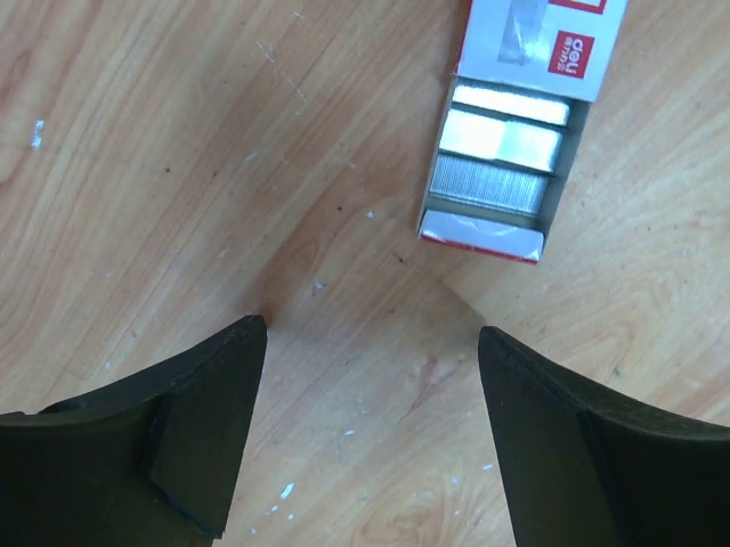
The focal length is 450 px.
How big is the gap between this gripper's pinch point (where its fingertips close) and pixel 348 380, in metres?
0.022

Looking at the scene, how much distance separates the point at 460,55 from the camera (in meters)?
0.115

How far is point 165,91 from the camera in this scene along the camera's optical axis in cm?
13.1

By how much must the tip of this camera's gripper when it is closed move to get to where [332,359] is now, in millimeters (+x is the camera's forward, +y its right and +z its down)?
(8, -13, 10)

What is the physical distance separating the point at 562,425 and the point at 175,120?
132 millimetres

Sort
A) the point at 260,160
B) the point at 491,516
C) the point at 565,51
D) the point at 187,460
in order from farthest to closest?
1. the point at 491,516
2. the point at 260,160
3. the point at 565,51
4. the point at 187,460

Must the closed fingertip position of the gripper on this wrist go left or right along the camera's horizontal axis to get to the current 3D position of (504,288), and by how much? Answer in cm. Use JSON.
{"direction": "right", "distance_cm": 4.5}

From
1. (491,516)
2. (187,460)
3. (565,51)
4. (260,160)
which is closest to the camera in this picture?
(187,460)

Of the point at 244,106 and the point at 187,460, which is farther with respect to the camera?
the point at 244,106

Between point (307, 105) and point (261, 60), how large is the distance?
18mm

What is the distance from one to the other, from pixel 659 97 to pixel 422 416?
0.417 ft

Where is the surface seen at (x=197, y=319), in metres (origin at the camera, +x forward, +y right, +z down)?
(0.154, -0.060, 0.015)

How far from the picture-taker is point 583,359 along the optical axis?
154 mm

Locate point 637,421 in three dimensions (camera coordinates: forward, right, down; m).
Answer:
(0.074, 0.044, 0.024)

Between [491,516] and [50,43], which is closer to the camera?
[50,43]

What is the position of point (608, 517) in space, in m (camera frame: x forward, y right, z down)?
(0.067, 0.036, 0.036)

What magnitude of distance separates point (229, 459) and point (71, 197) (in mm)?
98

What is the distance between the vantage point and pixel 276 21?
12.5cm

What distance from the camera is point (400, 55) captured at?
12.6 cm

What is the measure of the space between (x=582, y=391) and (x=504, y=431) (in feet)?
0.115

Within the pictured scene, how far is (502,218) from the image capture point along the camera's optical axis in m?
0.139

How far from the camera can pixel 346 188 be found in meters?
0.139

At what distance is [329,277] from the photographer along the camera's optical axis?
148mm

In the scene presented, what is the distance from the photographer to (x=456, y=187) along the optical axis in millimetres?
137

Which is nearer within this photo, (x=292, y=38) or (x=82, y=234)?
(x=292, y=38)

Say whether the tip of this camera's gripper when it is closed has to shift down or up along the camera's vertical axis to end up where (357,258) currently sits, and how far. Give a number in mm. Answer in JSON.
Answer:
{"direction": "up", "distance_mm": 25}

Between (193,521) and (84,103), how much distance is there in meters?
0.122
